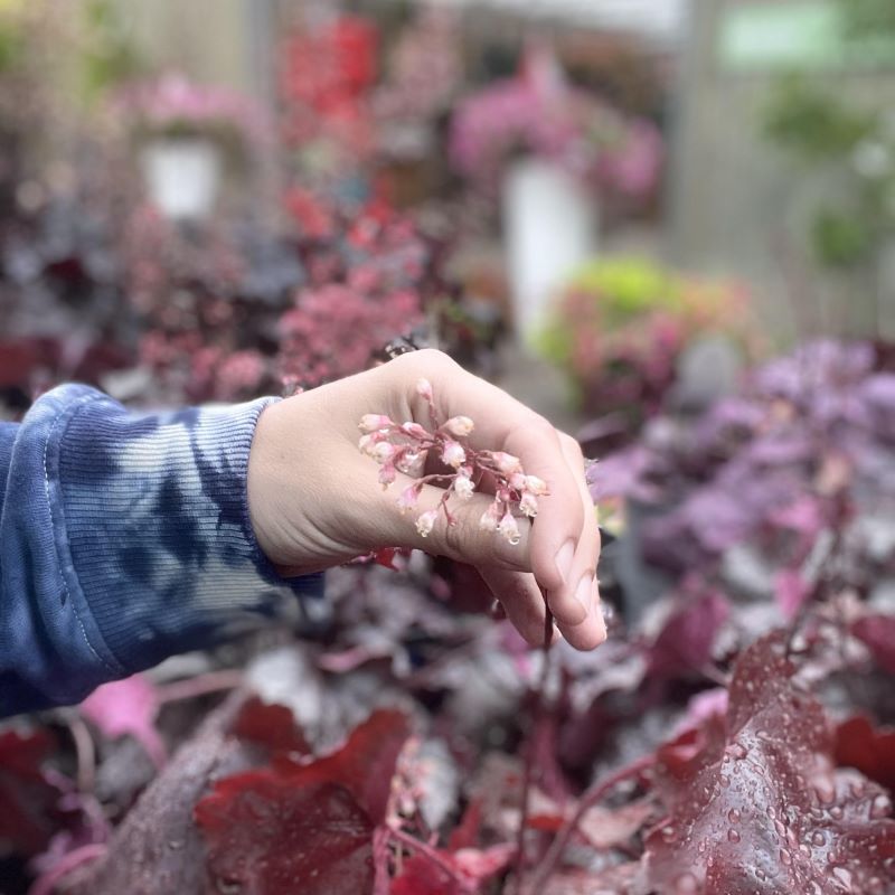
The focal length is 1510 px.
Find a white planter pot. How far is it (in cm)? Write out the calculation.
Pixel: (543, 237)
Edge pixels: (529, 345), (552, 163)
Span in pixels = √((552 - 529)² + (345 - 163)²) = 183 px
True span ≈ 38.0 cm
Depth = focal length × true span / span in pixels = 1510 × 38.0 / 183 = 313.6 cm
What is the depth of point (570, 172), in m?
2.974
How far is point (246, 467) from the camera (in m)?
0.716
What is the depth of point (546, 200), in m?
3.101
